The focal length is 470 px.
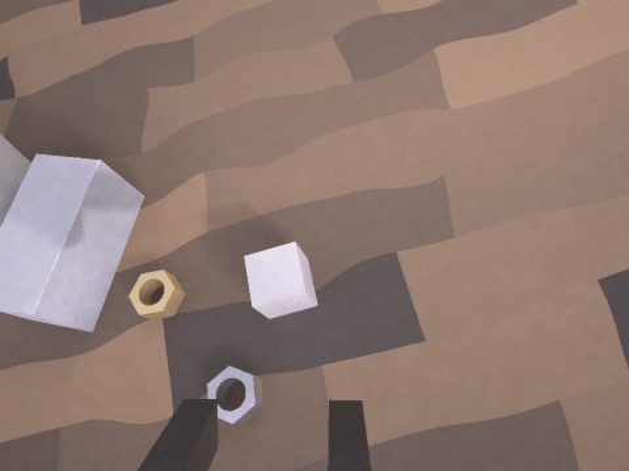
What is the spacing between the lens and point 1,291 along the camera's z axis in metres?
0.262

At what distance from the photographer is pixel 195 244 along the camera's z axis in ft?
0.996

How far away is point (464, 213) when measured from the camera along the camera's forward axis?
0.888 ft

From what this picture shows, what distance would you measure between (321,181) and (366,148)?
1.43 inches

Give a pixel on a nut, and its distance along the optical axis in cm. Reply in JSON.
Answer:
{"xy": [148, 289], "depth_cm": 29.2}

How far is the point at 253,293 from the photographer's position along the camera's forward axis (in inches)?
9.80

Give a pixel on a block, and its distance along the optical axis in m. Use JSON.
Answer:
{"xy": [59, 244], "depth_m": 0.265}

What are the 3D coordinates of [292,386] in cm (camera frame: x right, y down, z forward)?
(-1.2, 8.3, 25.5)

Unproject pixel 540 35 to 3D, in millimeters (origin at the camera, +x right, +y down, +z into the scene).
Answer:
(152, -134, 306)

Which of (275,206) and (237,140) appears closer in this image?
(275,206)

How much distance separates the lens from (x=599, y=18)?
0.301m

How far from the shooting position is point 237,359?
268 millimetres

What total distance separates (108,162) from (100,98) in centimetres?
6.4

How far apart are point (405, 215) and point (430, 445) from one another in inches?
5.00

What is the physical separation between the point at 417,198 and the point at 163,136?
190 mm

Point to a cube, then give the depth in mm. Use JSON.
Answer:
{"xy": [279, 280], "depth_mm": 249}

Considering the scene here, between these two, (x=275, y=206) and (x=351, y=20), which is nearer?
(x=275, y=206)

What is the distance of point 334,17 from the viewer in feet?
1.157

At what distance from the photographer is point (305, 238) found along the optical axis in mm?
287
